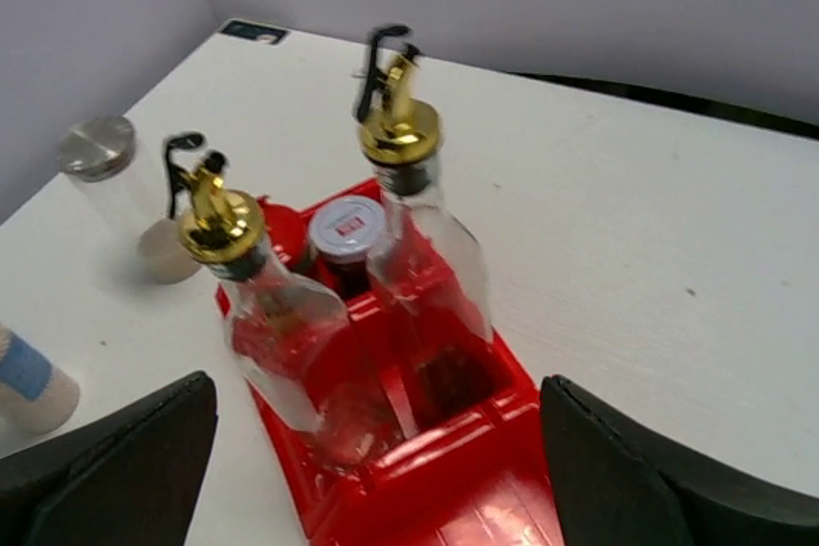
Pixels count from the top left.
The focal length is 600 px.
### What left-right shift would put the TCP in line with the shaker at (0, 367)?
Left: 0.304 meters

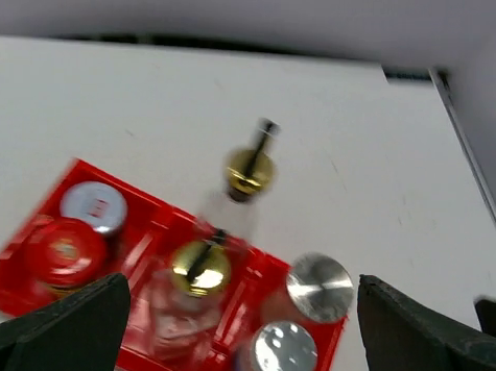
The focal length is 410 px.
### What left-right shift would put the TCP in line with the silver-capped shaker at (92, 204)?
Left: 0.168 meters

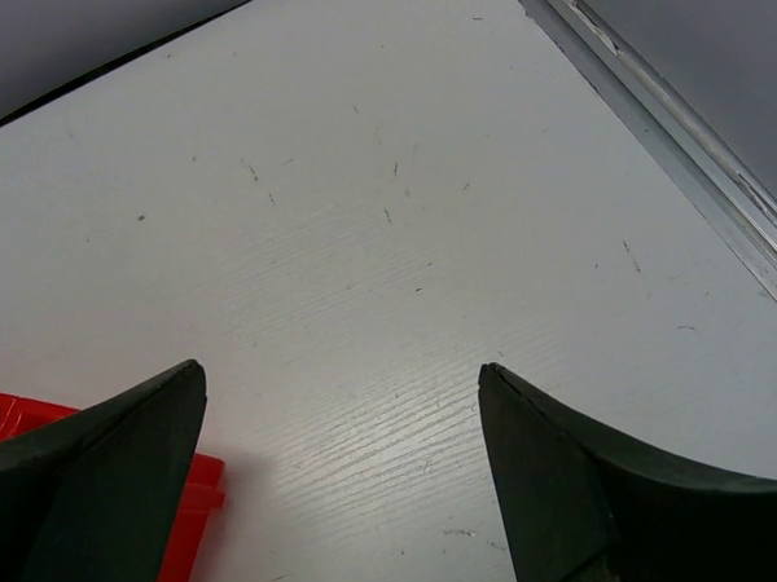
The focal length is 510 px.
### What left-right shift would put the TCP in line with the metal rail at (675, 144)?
Right: 0.235 meters

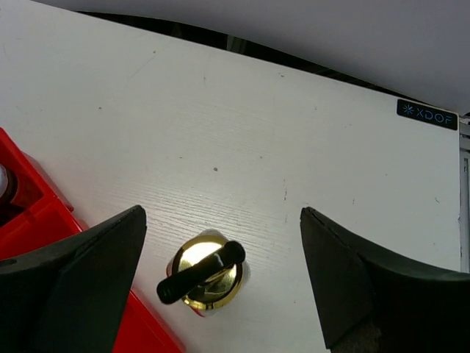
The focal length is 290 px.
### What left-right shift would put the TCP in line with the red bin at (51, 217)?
Left: 0.205 meters

